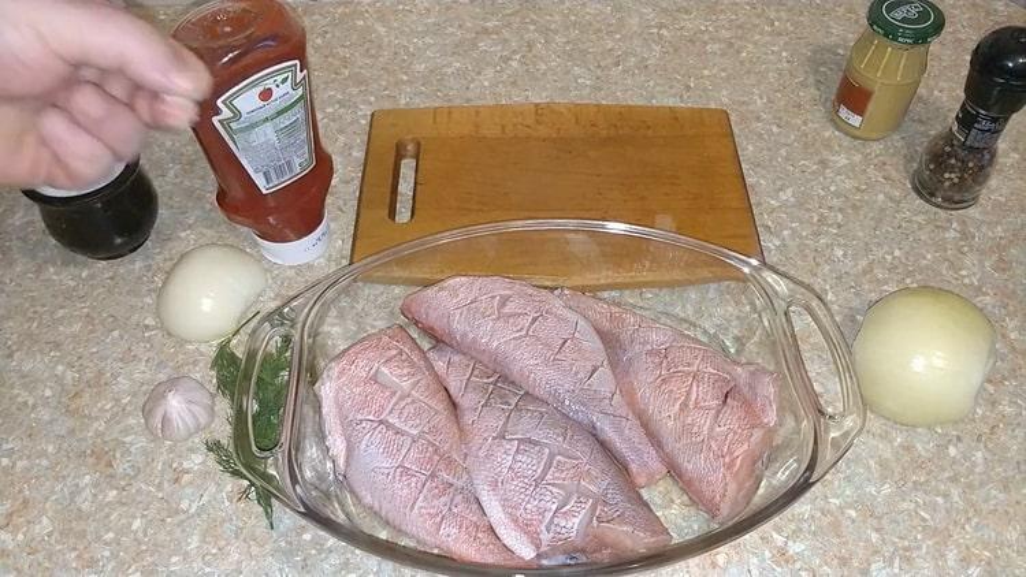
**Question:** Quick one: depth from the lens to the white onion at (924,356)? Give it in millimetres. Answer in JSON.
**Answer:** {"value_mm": 807}

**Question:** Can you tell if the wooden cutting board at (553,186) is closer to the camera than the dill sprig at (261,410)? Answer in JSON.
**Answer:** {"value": false}

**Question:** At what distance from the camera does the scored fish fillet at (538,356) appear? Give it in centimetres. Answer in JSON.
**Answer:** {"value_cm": 80.1}

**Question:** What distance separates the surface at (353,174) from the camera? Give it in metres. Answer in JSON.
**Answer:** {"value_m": 0.983}

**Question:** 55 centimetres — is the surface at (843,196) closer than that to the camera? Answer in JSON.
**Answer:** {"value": false}

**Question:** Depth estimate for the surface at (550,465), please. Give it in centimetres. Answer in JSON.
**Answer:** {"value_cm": 74.9}

